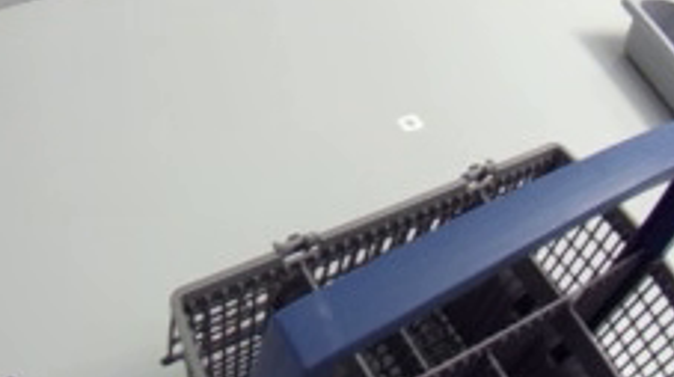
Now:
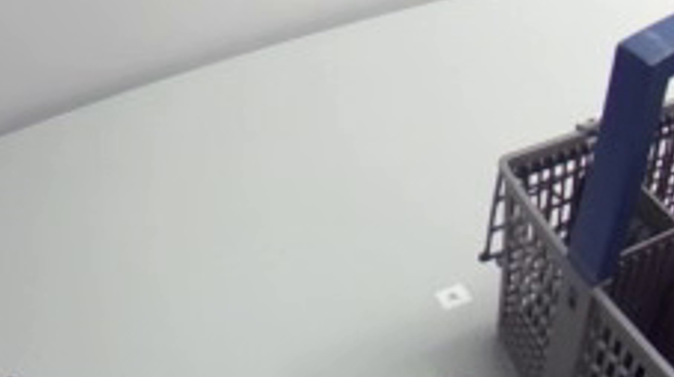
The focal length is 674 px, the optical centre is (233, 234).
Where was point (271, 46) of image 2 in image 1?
out of view
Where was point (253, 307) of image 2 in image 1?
[18, 333]
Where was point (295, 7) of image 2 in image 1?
out of view
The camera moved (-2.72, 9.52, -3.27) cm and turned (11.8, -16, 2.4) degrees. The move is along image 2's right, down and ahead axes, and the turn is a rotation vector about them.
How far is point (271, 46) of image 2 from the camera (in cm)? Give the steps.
Same point in image 1: out of view, so can't triangulate
Depth by eye ≈ 68.8 cm
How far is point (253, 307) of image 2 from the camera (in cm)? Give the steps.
Same point in image 1: (18, 333)
Lens distortion: too large to triangulate
Depth by eye ≈ 41.2 cm
